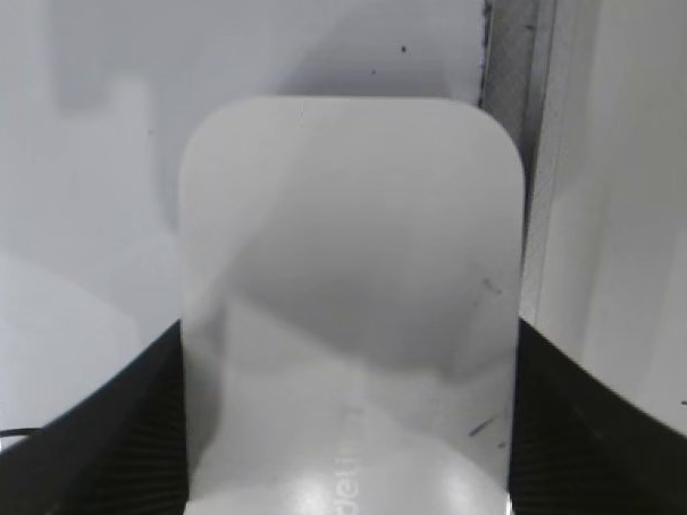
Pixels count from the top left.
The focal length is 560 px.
The picture puts point (x=117, y=146) at a depth of 13.5 cm.
From where the picture was taken, point (x=373, y=30) is about 12.5 cm away.
When point (x=553, y=82) and point (x=223, y=352) are compared by camera distance, the farther is point (x=553, y=82).
Comparing point (x=636, y=136) and point (x=444, y=354), the more distant object is point (x=636, y=136).
In this image, the depth of point (x=634, y=75) is roughly 13.5 cm.
